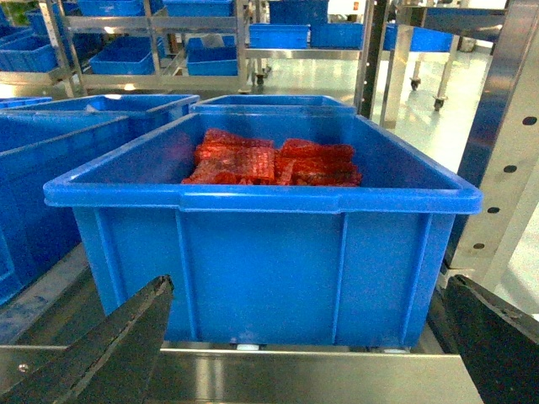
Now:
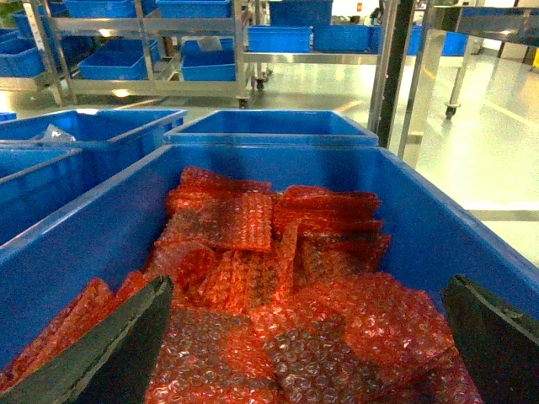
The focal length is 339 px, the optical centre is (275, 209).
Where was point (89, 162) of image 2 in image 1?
[132, 126]
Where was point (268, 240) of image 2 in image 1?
[271, 173]
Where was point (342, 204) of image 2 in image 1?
[326, 152]
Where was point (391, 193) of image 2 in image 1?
[362, 144]
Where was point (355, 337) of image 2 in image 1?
hidden
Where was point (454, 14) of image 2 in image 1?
[420, 13]
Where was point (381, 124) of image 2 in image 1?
[364, 103]
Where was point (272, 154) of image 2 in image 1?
[274, 120]
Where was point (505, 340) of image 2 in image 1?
on the gripper
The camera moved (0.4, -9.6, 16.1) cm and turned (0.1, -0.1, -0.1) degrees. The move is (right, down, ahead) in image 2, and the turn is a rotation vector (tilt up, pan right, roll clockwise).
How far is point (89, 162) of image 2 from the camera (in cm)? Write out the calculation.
Same point in image 1: (132, 126)
Lens distortion: small
Corrected for the turn = (132, 126) rotated by (-0.1, 0.1, 0.1) degrees = (133, 126)
Parallax in x = 133 - 89 = 44 px
Pixels from centre = 133 - 275 = -142 px
Depth = (focal length × move right - pixels from centre × move ahead) / parallax = (339 × 0.4 - (-142) × 16.1) / 44 = (135.6 - (-2286.2)) / 44 = 2421.8 / 44 = 55.0 cm
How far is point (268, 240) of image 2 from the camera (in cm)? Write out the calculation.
Same point in image 1: (271, 173)
Lens distortion: small
Corrected for the turn = (271, 173) rotated by (-0.1, 0.1, 0.1) degrees = (272, 174)
Parallax in y = 174 - 240 = -66 px
Pixels from centre = 174 - 209 = -35 px
Depth = (focal length × move down - pixels from centre × move ahead) / parallax = (339 × (-9.6) - (-35) × 16.1) / (-66) = (-3254.4 - (-563.5)) / (-66) = -2690.9 / (-66) = 40.8 cm
